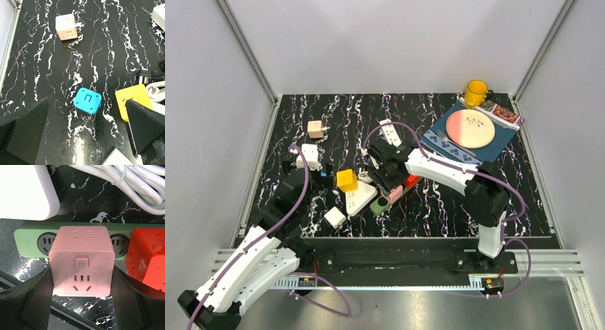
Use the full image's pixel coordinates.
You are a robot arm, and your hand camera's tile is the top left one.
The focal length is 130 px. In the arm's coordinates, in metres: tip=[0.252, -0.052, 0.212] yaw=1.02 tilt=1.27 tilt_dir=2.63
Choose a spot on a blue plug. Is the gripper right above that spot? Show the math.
Blue plug: at (87, 100)
Where the gripper would land: (98, 122)
Gap right in the image ≈ -0.026 m
Gap up in the image ≈ 0.053 m
Image right, in the arm's axes = (cos(yaw), sin(yaw)) = (cos(1.02), sin(1.02)) = (0.523, 0.852)
Image up, in the arm's axes = (-sin(yaw), cos(yaw)) = (-0.852, 0.523)
Move = gap right × image right + gap up × image up = -0.026 × (0.523, 0.852) + 0.053 × (-0.852, 0.523) = (-0.059, 0.006) m
Target = tip + move = (0.252, -0.052) + (-0.059, 0.006) = (0.193, -0.046) m
Length of the move = √((-0.059)² + 0.006²) = 0.059 m
Lined up (within 0.02 m)? 0.059 ≥ 0.02, so no
